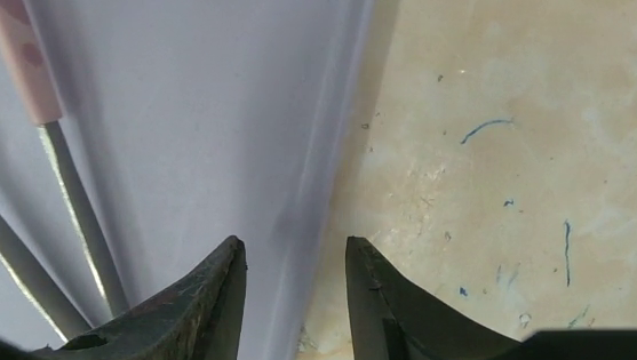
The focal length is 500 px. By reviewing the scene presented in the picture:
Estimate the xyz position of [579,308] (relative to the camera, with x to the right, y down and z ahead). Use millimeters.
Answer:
(95, 47, 180)

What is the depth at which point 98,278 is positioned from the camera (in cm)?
16.8

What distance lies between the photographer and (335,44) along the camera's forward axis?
6.25 inches

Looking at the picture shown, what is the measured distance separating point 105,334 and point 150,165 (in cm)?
9.7

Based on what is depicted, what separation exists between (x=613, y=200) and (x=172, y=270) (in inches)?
6.15

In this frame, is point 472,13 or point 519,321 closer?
point 472,13

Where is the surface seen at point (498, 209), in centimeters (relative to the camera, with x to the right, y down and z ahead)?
(6.2, 1.0, 17.2)

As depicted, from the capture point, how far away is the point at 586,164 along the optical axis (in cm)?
16.9

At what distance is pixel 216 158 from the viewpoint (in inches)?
6.54

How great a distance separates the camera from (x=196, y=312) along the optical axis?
0.089 metres

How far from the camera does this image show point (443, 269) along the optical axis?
17.6 cm

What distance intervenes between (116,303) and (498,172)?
0.458 ft

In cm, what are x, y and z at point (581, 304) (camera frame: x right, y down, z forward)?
(9.5, 4.5, 18.0)

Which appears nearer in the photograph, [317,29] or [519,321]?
[317,29]

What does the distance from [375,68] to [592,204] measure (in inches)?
3.52

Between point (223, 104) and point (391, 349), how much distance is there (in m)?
0.109

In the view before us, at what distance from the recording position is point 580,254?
0.577 ft

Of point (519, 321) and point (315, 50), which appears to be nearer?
point (315, 50)

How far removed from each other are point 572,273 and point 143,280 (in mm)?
153

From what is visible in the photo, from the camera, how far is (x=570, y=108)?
0.165 meters

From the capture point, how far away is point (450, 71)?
16.1 centimetres
